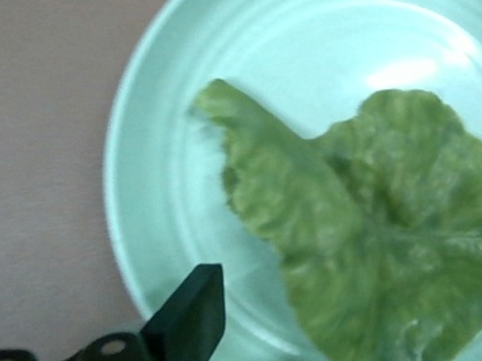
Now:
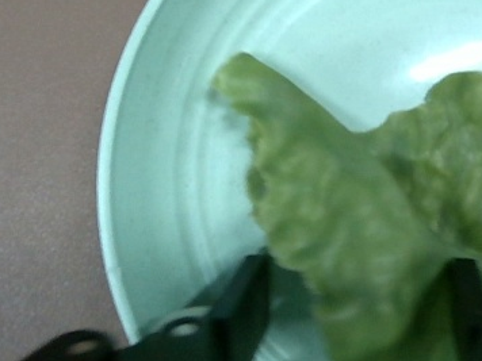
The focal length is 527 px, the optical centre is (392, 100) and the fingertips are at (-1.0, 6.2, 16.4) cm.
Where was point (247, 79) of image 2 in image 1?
[221, 99]
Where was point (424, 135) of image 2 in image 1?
[358, 140]
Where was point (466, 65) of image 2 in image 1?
[388, 84]
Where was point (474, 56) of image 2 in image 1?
[395, 74]
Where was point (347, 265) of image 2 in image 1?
[301, 234]
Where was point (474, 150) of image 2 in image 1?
[396, 150]
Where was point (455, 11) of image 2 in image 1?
[381, 40]
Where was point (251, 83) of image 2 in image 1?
[224, 102]
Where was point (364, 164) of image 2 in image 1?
[313, 162]
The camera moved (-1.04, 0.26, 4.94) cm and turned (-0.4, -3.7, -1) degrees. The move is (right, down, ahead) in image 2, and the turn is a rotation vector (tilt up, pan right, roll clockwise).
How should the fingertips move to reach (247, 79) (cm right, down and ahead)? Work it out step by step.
In image 1: (221, 99)
Lens distortion: small, but there's too little parallax to triangulate reliably
Estimated depth ≈ 15.0 cm
Right of the camera = (x - centre x) · depth / focal length = (247 - 392) · 15.0 / 527 = -4.1 cm
Down from the camera = (y - centre y) · depth / focal length = (79 - 100) · 15.0 / 527 = -0.6 cm
Offset = (right, down, depth) - fingertips = (-4.1, -0.6, 15.0) - (-1.0, 6.2, 16.4) = (-3.1, -6.8, -1.4) cm
Between the fingers? no
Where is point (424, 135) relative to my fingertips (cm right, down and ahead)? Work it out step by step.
In image 1: (358, 140)
Lens distortion: small
With the camera's turn undone = (358, 140) rotated by (0.4, 3.7, 1) degrees = (391, 136)
Disparity in x = 391 - 424 = -33 px
Pixels from centre = 391 - 392 = -1 px
Depth = (focal length · move right - pixels from centre · move ahead) / disparity = (527 · (-1.04) - (-1) · 4.94) / (-33) = (-548.08 - (-4.94)) / (-33) = -543.14 / (-33) = 16.5 cm
Right of the camera = (x - centre x) · depth / focal length = (424 - 392) · 16.5 / 527 = 1.0 cm
Down from the camera = (y - centre y) · depth / focal length = (135 - 100) · 16.5 / 527 = 1.1 cm
Offset = (right, down, depth) - fingertips = (1.0, 1.1, 16.5) - (-1.0, 6.2, 16.4) = (2.0, -5.1, 0.1) cm
Between the fingers? no
